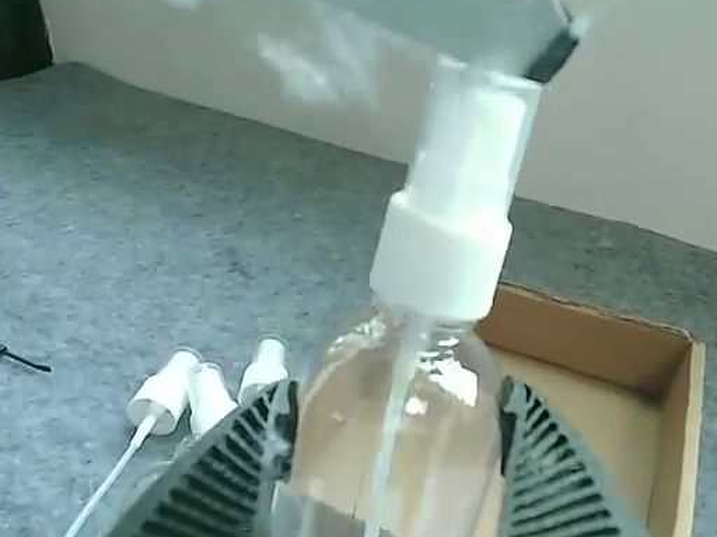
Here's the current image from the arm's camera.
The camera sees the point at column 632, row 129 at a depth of 41.9 centimetres.
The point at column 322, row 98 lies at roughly 55.2 centimetres from the camera.
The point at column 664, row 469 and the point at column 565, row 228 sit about 22.5 centimetres from each other.
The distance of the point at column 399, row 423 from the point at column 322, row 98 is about 47.1 centimetres.
